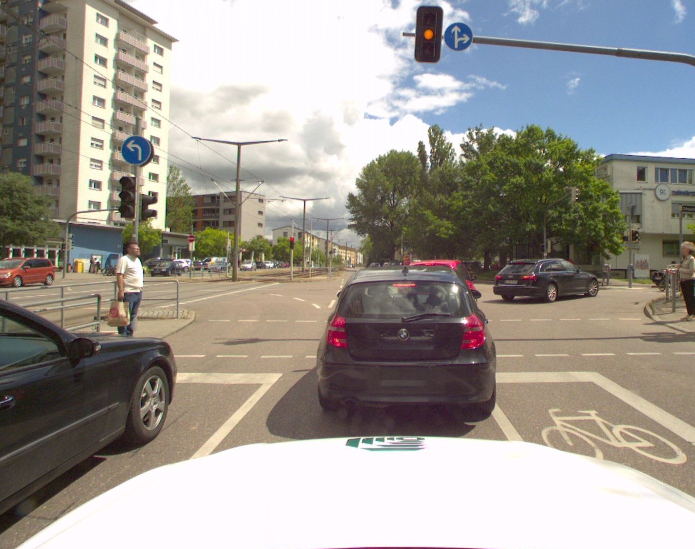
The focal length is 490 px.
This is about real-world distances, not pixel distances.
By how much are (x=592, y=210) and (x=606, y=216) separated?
2173 millimetres

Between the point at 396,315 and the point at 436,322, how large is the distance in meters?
0.35

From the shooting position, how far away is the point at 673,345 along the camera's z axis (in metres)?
7.64

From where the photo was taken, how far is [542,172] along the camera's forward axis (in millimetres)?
38586

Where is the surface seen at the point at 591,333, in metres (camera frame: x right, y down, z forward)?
(4.71, 1.12, 9.05)

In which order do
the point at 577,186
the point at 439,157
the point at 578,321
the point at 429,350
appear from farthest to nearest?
the point at 439,157, the point at 577,186, the point at 578,321, the point at 429,350

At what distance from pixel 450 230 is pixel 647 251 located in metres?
17.6

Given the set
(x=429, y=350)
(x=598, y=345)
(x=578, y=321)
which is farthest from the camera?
(x=578, y=321)

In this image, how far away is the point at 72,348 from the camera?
3.38m

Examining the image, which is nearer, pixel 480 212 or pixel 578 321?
pixel 578 321

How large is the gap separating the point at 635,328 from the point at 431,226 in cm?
3579

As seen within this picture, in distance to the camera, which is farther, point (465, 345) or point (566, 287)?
point (566, 287)

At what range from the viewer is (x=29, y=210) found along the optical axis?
1794 inches

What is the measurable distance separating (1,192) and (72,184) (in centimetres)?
2060

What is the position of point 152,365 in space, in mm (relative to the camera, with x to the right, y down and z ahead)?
(-1645, 759, 4314)

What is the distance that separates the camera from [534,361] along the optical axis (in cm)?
666

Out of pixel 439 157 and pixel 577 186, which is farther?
pixel 439 157

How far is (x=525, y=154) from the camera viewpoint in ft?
127

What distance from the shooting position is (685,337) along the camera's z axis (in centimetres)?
830

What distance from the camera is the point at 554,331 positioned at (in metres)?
9.47

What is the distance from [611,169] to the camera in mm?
40469

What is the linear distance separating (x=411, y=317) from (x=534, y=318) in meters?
8.43

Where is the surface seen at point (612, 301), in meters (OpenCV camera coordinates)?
(8.59, 0.87, 15.16)
